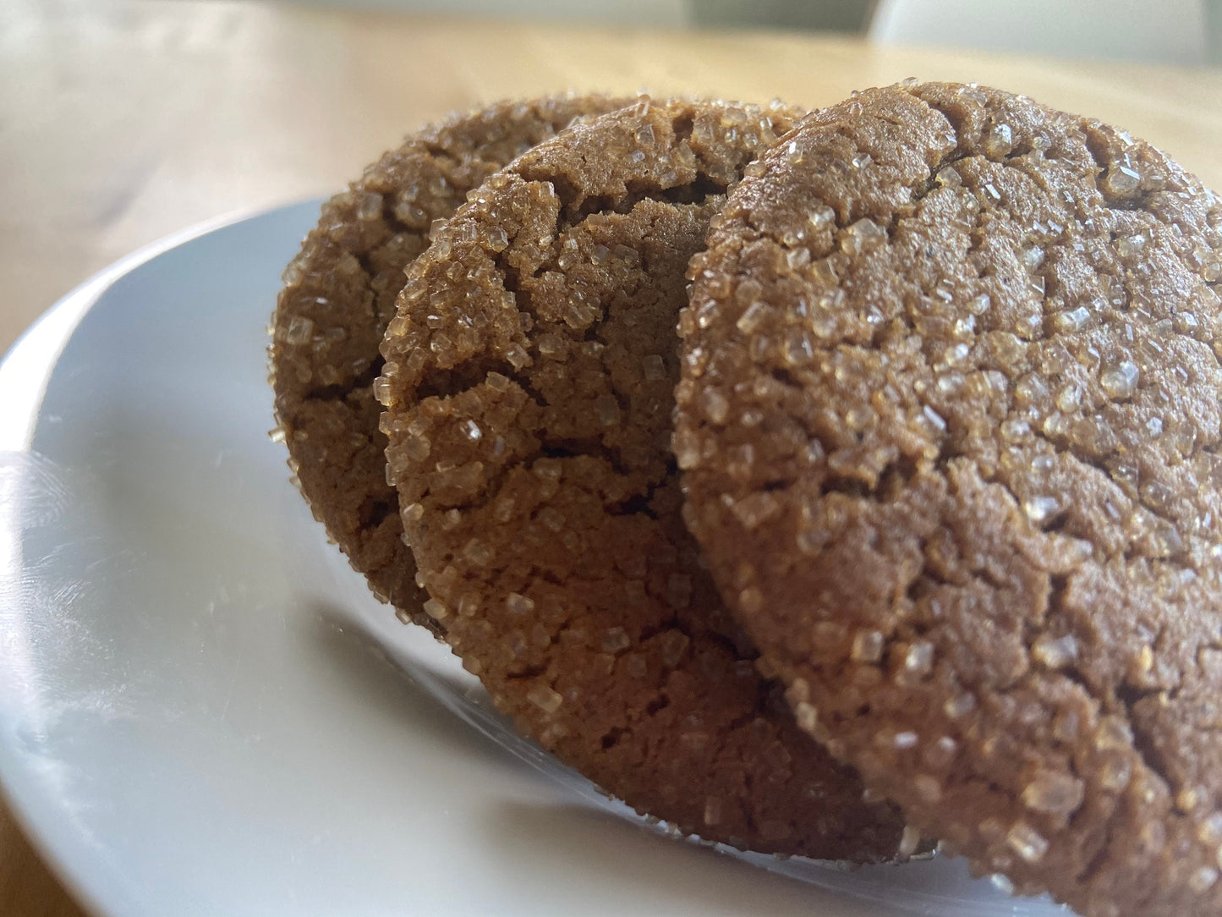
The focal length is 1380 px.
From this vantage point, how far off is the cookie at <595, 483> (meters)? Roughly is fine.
0.13 meters.
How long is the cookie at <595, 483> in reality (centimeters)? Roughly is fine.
7 centimeters.
